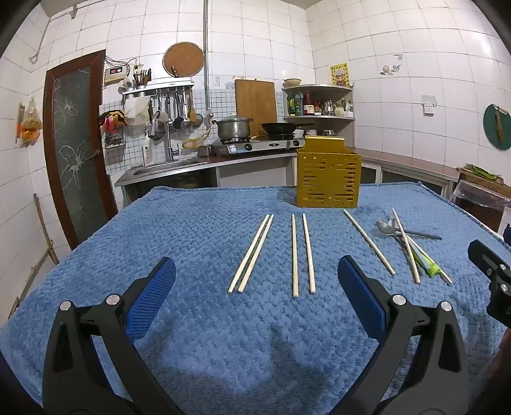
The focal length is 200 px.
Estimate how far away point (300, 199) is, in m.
0.454
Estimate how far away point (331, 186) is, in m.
0.429
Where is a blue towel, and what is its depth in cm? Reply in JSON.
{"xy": [160, 230], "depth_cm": 37.5}
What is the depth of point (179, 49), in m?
1.212
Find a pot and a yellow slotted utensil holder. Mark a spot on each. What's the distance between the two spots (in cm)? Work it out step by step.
Pot: at (235, 128), depth ≈ 132.5 cm
Yellow slotted utensil holder: at (329, 179), depth ≈ 42.4 cm
Difference across the image ≈ 57.1 cm
Depth difference = 132.5 - 42.4 = 90.1 cm
Distance = √(difference across the image² + depth difference²) = √(57.1² + 90.1²) = 106.7 cm
